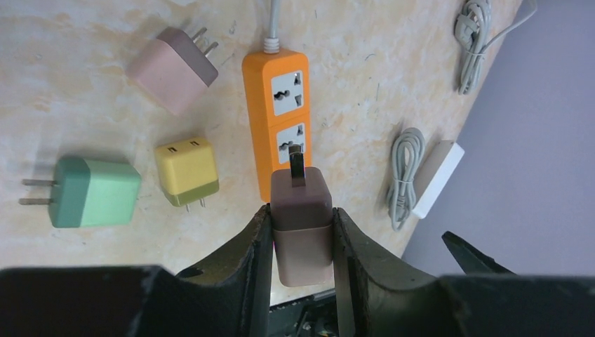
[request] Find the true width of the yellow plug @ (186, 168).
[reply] 4.2 centimetres.
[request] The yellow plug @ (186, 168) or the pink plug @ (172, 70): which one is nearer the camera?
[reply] The pink plug.
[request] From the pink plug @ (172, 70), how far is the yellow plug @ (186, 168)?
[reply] 7.2 centimetres.
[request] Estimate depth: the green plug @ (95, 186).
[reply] 19.2 centimetres.
